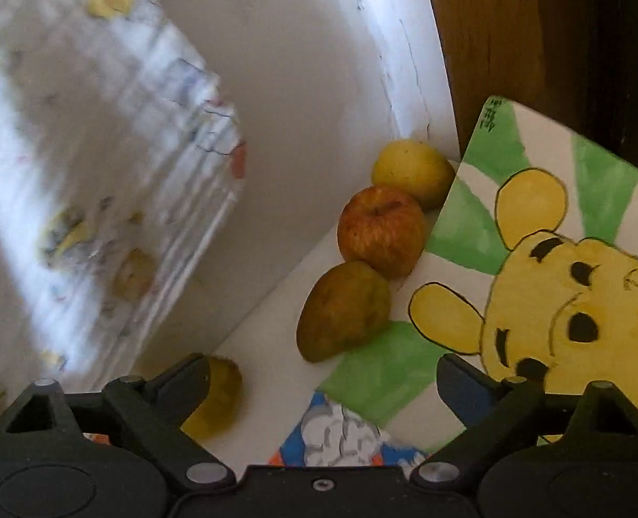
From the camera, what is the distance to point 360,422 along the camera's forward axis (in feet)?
0.74

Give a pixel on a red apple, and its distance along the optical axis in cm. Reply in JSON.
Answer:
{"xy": [380, 230], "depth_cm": 26.6}

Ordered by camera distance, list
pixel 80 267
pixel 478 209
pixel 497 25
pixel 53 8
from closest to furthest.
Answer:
pixel 53 8 → pixel 80 267 → pixel 497 25 → pixel 478 209

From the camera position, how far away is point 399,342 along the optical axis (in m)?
0.26

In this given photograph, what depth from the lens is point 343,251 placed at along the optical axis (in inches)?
10.91

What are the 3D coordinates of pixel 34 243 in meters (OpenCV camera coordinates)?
(-0.141, -0.008, 0.159)

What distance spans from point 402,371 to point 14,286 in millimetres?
239

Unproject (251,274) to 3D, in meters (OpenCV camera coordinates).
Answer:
(-0.052, 0.012, 0.305)

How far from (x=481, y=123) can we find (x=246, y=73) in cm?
16.8

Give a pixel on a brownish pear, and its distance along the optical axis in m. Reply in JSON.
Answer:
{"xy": [346, 312], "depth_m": 0.243}

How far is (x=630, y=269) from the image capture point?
0.21 meters

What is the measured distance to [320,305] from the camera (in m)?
0.25

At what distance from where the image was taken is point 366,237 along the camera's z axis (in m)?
0.27

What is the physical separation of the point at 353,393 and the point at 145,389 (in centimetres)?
17.9

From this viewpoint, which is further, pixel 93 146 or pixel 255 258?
pixel 255 258

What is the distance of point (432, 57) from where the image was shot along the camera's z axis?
268 millimetres

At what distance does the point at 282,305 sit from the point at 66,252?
0.18 metres

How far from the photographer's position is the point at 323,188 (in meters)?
0.32

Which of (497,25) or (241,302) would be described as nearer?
(497,25)

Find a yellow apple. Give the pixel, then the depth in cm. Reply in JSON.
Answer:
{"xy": [412, 172], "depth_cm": 29.1}
